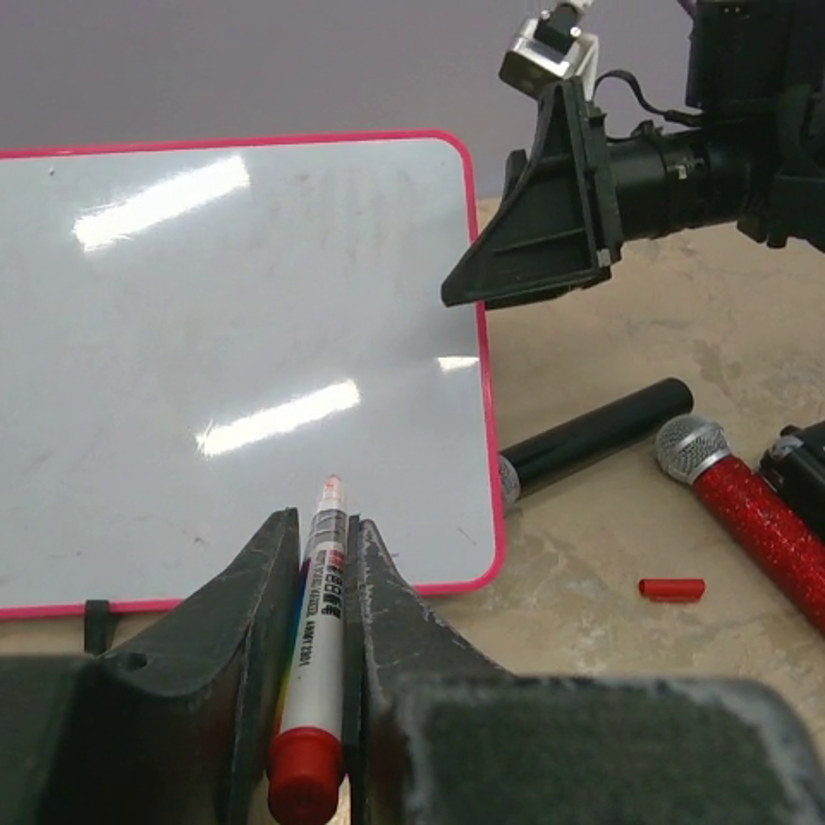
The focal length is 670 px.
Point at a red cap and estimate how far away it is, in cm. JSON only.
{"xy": [306, 755], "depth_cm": 8.6}
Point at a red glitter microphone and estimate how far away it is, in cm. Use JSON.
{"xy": [696, 456], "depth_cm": 48.0}
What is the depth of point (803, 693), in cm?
40.8
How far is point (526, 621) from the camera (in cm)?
43.0
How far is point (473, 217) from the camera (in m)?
0.437
